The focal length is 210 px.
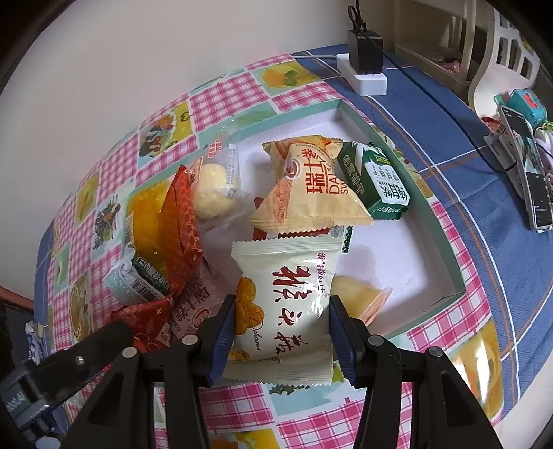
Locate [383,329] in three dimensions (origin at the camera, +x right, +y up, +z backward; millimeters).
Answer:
(77, -65, -136)

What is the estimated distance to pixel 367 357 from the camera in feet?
0.228

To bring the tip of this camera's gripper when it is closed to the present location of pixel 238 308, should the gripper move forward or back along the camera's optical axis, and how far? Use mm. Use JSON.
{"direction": "back", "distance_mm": 24}

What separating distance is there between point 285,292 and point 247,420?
0.136m

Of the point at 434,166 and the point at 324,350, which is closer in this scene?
the point at 324,350

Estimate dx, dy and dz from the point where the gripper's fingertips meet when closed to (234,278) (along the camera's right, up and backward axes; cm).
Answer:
(-3.9, 0.6, -4.3)

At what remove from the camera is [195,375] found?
0.062 metres

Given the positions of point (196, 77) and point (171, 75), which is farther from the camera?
point (196, 77)

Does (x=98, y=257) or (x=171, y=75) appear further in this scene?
(x=171, y=75)

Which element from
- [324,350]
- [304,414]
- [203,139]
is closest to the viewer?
[324,350]

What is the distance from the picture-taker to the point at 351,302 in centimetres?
12.3

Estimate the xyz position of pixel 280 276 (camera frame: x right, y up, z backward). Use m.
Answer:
(0.000, -0.016, -0.102)

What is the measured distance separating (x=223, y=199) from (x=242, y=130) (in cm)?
9.4

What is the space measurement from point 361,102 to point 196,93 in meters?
0.298

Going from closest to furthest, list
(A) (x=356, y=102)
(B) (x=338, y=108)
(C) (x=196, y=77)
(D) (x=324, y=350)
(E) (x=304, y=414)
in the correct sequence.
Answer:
(D) (x=324, y=350) < (E) (x=304, y=414) < (B) (x=338, y=108) < (A) (x=356, y=102) < (C) (x=196, y=77)

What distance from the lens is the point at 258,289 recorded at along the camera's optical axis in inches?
4.05

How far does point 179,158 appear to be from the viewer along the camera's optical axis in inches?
10.30

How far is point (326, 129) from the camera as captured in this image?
0.214m

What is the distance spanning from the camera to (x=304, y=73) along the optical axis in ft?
0.911

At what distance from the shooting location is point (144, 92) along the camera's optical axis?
28.3 centimetres

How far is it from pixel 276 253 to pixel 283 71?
36.5 cm

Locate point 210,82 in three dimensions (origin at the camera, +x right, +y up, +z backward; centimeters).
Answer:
(-13.7, 31.5, -31.4)

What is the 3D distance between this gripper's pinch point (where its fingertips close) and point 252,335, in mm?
34

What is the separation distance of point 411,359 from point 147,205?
0.767ft

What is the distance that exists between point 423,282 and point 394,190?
0.077 metres

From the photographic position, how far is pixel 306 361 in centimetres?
9.6

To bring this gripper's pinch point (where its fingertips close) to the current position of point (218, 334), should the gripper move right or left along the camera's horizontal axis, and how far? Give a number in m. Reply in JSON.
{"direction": "left", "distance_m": 0.027}
